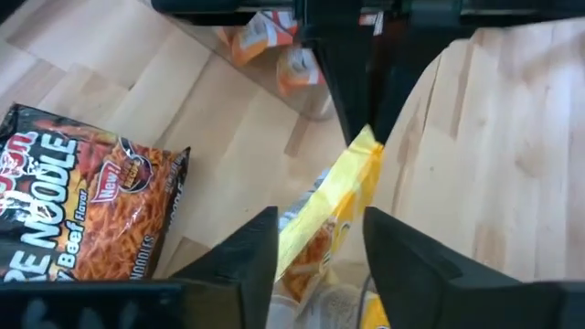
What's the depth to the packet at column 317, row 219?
Maybe 12.3 cm.
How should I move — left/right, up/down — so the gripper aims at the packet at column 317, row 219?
The move is 0.1 cm to the left and 0.7 cm down.
